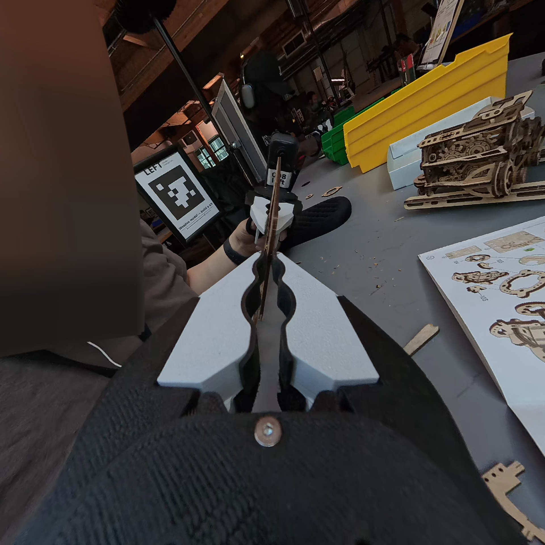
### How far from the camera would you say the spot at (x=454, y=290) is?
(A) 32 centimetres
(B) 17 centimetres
B

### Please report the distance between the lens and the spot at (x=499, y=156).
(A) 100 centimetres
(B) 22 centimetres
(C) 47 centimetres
B

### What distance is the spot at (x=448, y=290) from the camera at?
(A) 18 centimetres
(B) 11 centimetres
A

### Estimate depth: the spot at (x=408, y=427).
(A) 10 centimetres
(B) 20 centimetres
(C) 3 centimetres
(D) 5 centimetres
D

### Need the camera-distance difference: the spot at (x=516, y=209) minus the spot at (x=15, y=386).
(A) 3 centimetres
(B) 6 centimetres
A

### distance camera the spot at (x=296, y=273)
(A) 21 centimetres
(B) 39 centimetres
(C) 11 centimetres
C

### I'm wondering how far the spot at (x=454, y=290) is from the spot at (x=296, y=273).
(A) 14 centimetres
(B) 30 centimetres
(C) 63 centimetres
A

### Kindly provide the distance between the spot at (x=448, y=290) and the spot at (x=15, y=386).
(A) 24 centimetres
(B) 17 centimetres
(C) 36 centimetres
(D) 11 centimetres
C

